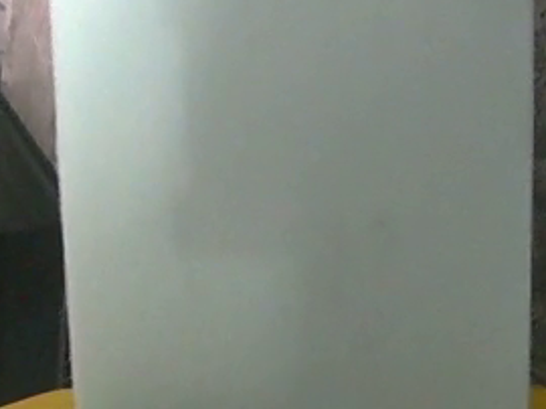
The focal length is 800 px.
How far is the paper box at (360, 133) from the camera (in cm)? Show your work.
Physical size ≈ 3.9 cm
Edges: (57, 133), (532, 133)
Apparent size = 532 - 57 = 475 px
Depth = focal length × physical size / apparent size = 800 × 3.9 / 475 = 6.6 cm
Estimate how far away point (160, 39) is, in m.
0.065
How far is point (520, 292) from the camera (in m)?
0.067
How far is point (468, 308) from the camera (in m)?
0.067
